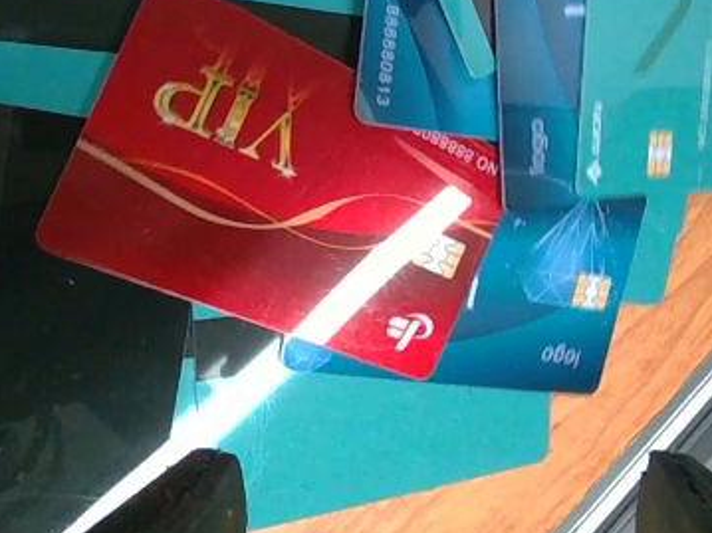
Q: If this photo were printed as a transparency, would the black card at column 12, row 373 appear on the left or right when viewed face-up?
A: left
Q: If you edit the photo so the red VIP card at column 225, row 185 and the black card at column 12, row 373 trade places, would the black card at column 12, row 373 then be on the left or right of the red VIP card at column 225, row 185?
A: right
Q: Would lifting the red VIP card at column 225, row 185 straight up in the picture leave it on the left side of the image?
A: yes
